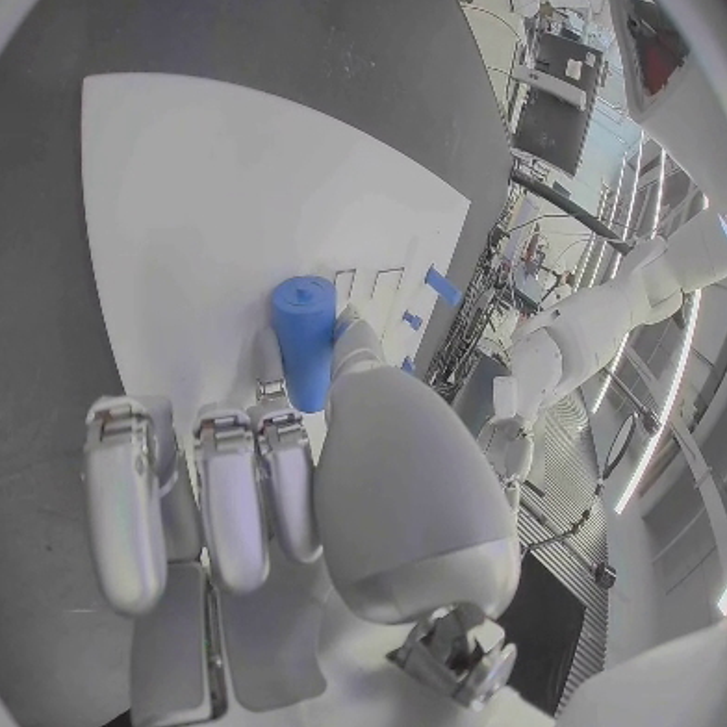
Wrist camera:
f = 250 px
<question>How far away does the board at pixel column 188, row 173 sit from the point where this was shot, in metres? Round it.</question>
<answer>0.06 metres</answer>
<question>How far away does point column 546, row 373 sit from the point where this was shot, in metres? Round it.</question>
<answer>0.30 metres</answer>
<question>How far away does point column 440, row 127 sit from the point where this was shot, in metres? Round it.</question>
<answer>0.18 metres</answer>
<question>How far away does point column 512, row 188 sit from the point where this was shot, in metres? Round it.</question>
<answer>0.55 metres</answer>
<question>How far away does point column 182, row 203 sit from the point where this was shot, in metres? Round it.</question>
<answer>0.07 metres</answer>
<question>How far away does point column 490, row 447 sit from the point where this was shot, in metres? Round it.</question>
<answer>0.36 metres</answer>
